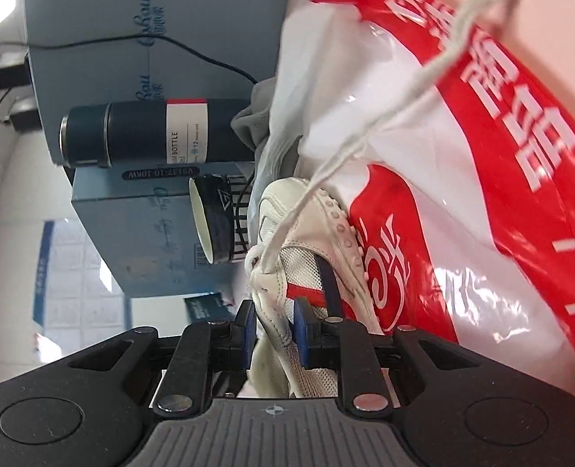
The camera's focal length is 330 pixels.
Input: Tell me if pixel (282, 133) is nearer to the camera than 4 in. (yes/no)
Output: no
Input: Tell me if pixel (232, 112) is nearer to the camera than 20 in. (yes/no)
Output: yes
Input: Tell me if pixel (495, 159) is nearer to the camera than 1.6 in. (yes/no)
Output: no
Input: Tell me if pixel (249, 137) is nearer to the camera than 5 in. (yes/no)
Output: no
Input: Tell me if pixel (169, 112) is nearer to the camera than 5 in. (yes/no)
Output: no
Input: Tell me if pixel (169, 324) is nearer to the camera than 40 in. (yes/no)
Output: no
